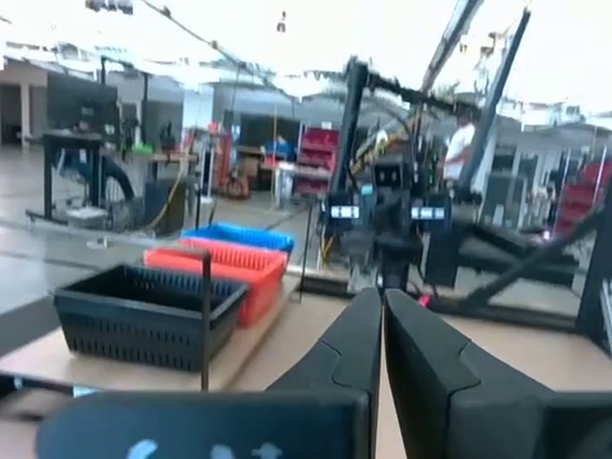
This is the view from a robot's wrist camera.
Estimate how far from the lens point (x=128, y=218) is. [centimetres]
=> 363.1 centimetres
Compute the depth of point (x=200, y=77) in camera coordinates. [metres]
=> 3.828 metres
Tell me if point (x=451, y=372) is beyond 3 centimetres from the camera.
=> yes
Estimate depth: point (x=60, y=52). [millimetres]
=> 3957 millimetres
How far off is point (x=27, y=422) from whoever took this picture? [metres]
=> 0.380 metres
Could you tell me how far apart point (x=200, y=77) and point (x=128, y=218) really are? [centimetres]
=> 141.0 centimetres
